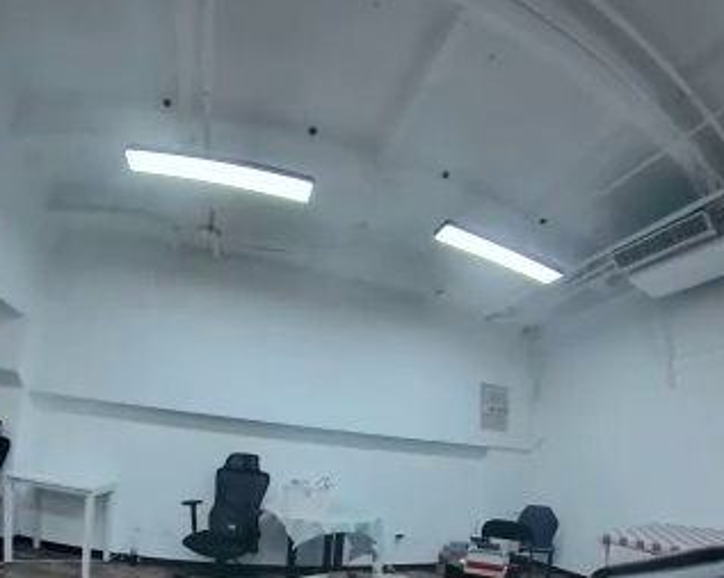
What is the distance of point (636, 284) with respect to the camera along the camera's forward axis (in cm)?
295.9

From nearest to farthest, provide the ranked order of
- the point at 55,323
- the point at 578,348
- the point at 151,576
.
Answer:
the point at 151,576 → the point at 55,323 → the point at 578,348

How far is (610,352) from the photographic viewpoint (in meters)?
3.56

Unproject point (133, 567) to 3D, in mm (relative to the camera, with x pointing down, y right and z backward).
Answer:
(2344, -2098, -2027)

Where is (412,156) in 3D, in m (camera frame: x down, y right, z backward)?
(-1.100, 0.408, -2.924)

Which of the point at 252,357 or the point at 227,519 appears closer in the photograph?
the point at 227,519

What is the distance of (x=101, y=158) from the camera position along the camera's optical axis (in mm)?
2747

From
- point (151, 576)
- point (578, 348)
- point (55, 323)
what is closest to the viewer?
point (151, 576)

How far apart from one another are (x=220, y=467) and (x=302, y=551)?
1190 millimetres

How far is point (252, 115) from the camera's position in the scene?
262.9 centimetres

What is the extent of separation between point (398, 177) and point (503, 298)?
7.005ft

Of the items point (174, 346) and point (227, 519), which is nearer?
point (227, 519)

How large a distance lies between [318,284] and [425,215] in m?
1.34

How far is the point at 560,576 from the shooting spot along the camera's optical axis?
2.71 m

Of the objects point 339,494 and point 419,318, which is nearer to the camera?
point 339,494

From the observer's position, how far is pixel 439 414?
3.76m

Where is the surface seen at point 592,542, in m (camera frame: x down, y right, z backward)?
(2.573, 2.648, -2.709)

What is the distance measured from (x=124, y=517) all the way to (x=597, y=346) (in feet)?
18.10

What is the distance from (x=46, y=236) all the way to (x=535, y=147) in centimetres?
451.9

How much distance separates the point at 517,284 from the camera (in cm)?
414.9

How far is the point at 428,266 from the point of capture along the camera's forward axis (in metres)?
4.06

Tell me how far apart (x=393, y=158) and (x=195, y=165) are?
1.54 meters

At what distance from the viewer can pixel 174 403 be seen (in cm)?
290.5
